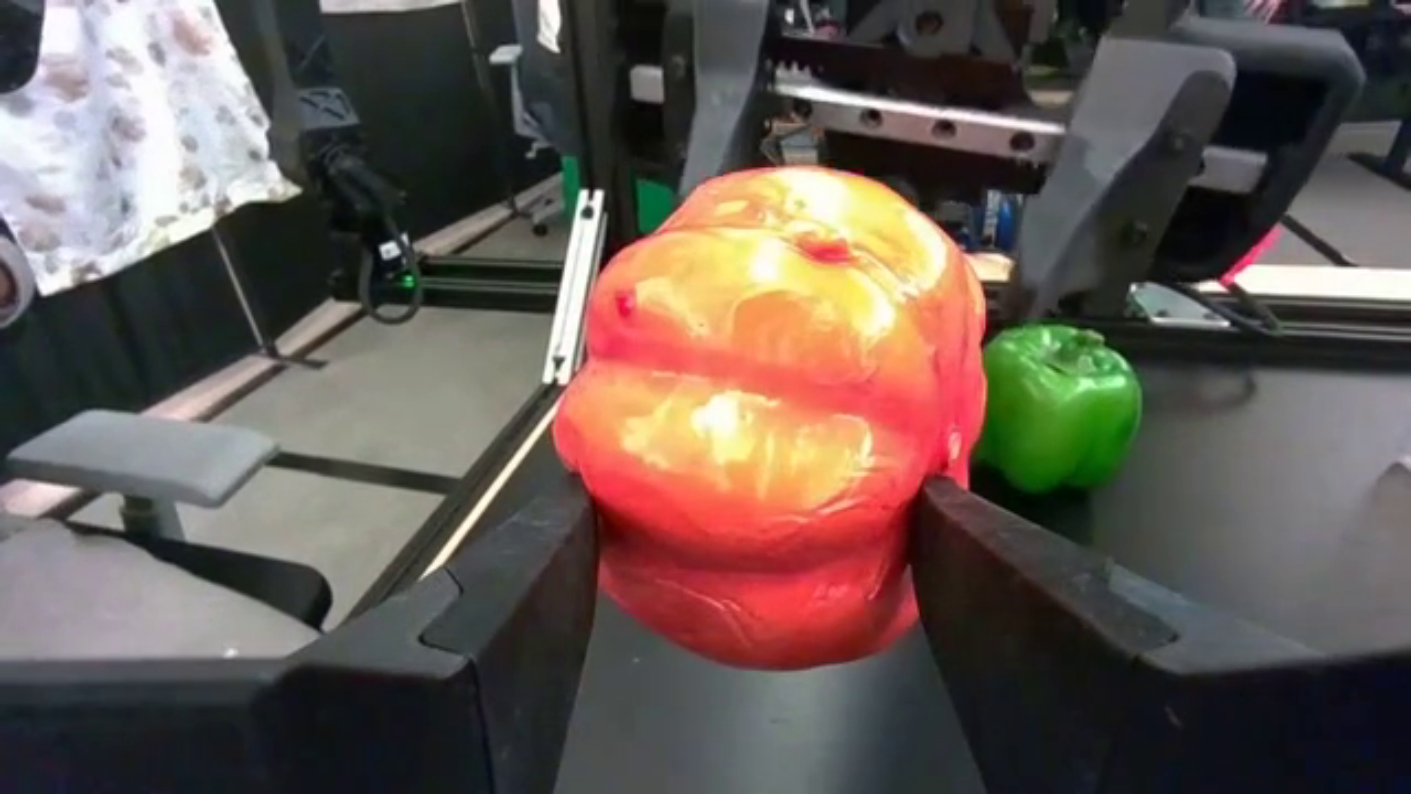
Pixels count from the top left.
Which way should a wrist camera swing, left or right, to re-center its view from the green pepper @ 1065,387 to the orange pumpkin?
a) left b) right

a)

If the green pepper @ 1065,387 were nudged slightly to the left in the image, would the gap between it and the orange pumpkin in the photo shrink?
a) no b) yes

b)

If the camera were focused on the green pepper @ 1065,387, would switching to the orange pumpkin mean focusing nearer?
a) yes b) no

a)

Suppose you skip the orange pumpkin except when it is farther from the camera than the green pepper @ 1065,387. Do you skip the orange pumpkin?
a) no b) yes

b)

